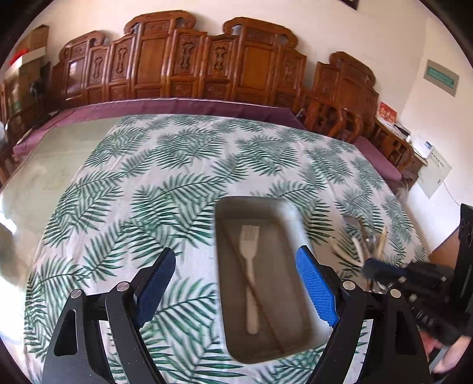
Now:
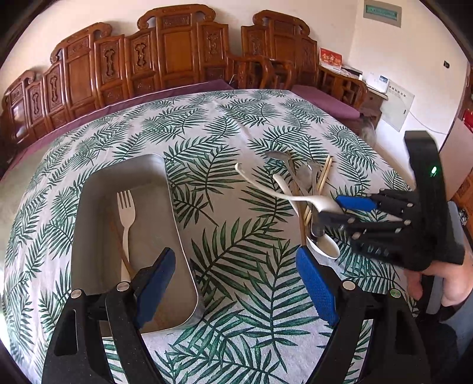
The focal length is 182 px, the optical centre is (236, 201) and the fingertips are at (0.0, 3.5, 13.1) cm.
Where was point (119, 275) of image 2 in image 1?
[243, 303]
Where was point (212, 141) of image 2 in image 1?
[309, 191]
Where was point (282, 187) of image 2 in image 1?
[358, 250]
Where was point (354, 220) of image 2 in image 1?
[405, 281]
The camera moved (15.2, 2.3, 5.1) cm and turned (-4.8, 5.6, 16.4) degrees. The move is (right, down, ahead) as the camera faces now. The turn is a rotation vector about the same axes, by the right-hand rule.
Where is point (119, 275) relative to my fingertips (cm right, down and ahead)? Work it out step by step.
Same point in image 1: (243, 303)
Lens distortion: too large to triangulate
Depth by eye ≈ 16.4 cm
Right of the camera ≈ -13.3 cm
Down from the camera ≈ 8.5 cm
From the fingertips = (right, down, depth) − fingertips = (-13.3, 8.5, 16.4) − (0.0, 3.5, 13.1) = (-13.3, 5.0, 3.3) cm
If I closed now, would that point be between the fingertips? no
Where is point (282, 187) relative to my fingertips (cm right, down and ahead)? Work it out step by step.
Same point in image 1: (358, 250)
Lens distortion: too large to triangulate
Depth by eye ≈ 25.6 cm
Right of the camera ≈ 6.7 cm
Down from the camera ≈ -1.9 cm
From the fingertips = (right, down, depth) − fingertips = (6.7, -1.9, 25.6) − (0.0, 3.5, 13.1) = (6.7, -5.4, 12.5) cm
If I closed now, would that point be between the fingertips? no
